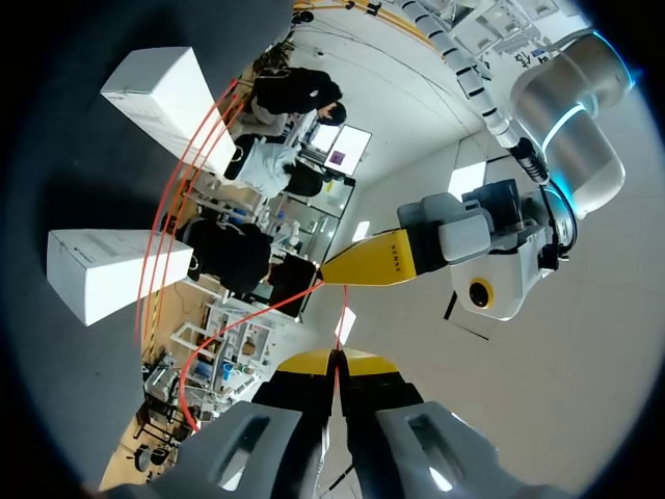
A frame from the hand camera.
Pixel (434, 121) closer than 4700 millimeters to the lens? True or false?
True.
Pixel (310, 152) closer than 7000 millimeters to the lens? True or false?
True.
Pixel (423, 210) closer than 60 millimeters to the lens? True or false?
False.
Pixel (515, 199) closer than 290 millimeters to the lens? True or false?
True.
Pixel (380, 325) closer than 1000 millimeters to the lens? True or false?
False.
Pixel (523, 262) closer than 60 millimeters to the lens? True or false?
False.
